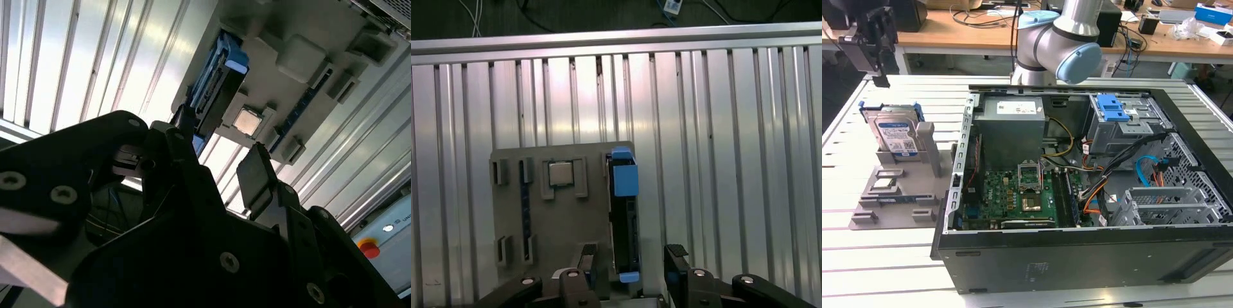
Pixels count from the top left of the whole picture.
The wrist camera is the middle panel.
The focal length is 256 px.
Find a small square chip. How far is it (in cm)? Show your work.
Position in the image: (561, 173)
Edge pixels: (549, 174), (573, 174)
Size in pixels = 573 - 549 = 24 px
Real size: about 3.3 cm
Depth = focal length * real size / size in pixels = 256 * 3.3 / 24 = 35.2 cm
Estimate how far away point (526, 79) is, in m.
0.38
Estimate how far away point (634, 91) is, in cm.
38.2
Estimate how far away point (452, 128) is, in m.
0.37
